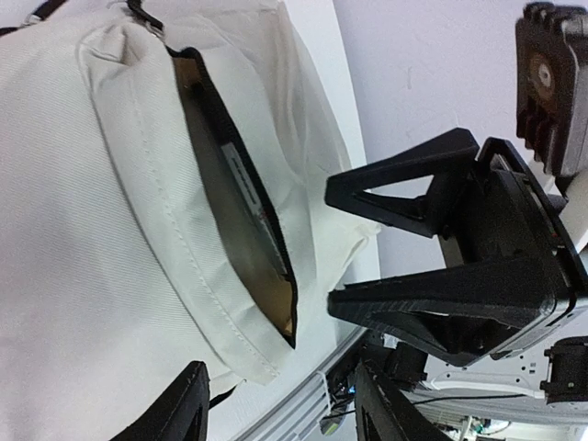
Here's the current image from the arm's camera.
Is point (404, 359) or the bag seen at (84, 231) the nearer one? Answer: That's the bag seen at (84, 231).
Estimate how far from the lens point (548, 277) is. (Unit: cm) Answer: I'd estimate 7.9cm.
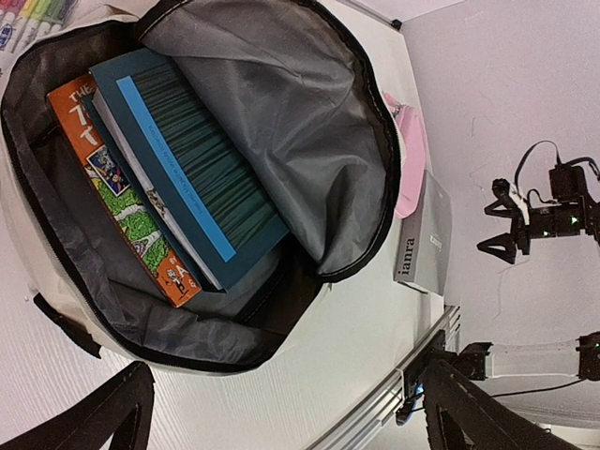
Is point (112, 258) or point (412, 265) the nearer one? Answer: That's point (112, 258).
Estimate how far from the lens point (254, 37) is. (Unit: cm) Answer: I'd estimate 18.7cm.
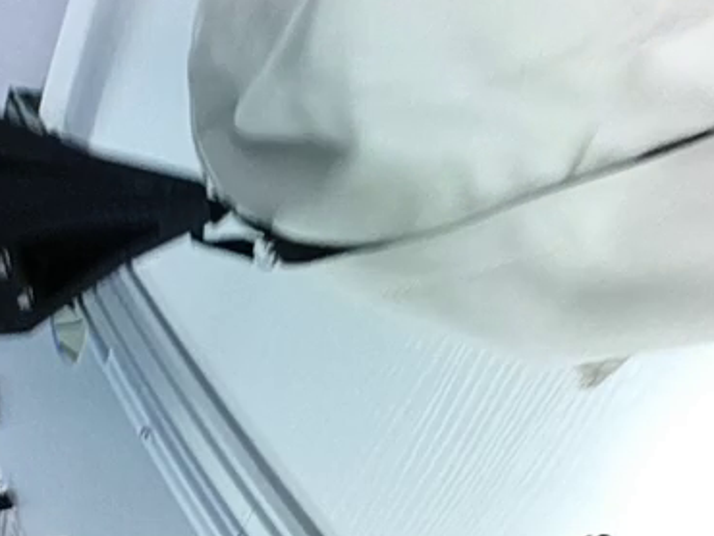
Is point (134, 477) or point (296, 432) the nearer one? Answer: That's point (296, 432).
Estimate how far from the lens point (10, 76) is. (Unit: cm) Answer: I'd estimate 68.7cm.
